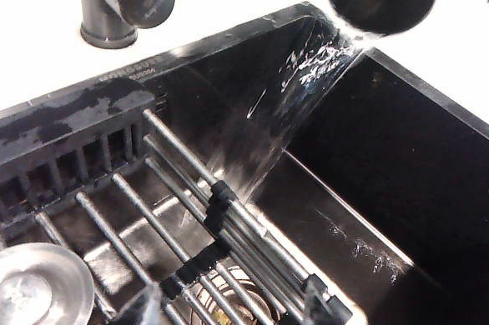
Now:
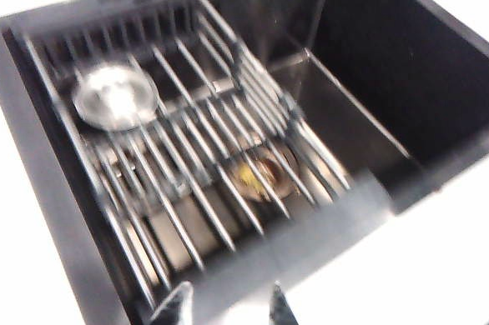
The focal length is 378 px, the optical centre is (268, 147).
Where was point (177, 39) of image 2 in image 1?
[112, 169]
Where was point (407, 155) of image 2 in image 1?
[411, 261]
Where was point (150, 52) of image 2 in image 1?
[71, 200]
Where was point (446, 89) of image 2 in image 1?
[465, 194]
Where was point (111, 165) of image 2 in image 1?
out of view
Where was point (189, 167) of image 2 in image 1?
out of view
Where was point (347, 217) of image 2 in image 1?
out of view
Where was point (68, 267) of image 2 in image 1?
out of view
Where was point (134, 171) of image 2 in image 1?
out of view
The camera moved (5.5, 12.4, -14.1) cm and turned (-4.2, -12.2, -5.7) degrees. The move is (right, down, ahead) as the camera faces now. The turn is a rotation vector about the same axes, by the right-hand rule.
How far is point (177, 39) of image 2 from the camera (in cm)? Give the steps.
Same point in image 1: (112, 169)
Lens distortion: small
Without the rotation = (112, 169) rotated by (4.2, 12.2, 5.7) degrees = (200, 130)
Parallax in y = 130 - 39 = 91 px
Pixels from centre = 130 - 147 = -17 px
Depth = (focal length · move down - pixels from centre · move ahead) / parallax = (378 · 12.4 - (-17) · (-14.1)) / 91 = (4687.2 - 239.7) / 91 = 4447.5 / 91 = 48.9 cm
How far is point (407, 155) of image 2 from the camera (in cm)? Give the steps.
Same point in image 1: (411, 261)
Lens distortion: small
Without the rotation = (411, 261) rotated by (4.2, 12.2, 5.7) degrees = (496, 261)
Parallax in y = 261 - 155 = 106 px
Pixels from centre = 261 - 147 = 114 px
Depth = (focal length · move down - pixels from centre · move ahead) / parallax = (378 · 12.4 - 114 · (-14.1)) / 106 = (4687.2 - (-1607.4)) / 106 = 6294.6 / 106 = 59.4 cm
